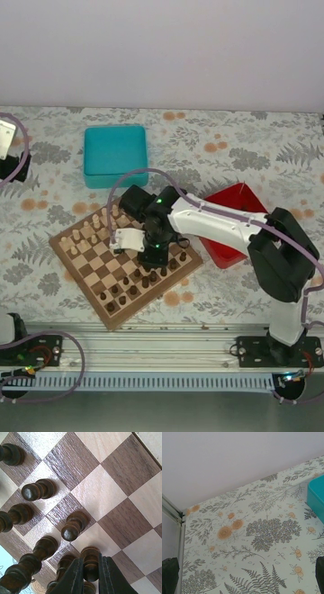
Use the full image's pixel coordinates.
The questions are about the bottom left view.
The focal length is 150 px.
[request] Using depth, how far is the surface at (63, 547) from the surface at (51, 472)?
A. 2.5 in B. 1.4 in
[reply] A
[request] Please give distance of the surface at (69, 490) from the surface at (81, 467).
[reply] 0.8 in.
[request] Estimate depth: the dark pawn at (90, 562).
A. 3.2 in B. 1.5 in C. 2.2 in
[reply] A
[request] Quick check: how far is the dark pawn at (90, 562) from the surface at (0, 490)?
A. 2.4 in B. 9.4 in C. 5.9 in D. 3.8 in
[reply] D
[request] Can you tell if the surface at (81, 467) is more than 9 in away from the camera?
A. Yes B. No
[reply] B
